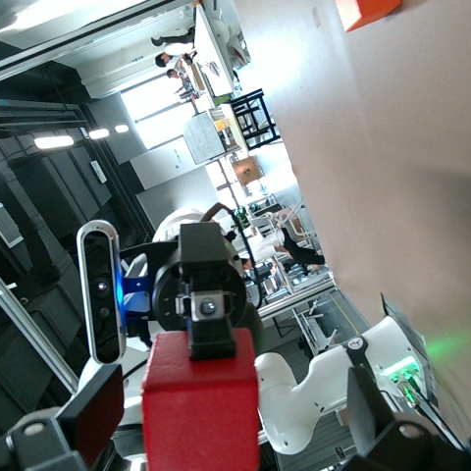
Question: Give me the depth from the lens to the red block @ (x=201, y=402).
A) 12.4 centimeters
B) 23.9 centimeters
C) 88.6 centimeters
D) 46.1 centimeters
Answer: A) 12.4 centimeters

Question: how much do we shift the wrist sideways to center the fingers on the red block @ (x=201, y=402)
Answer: Left by 1.0 centimeters

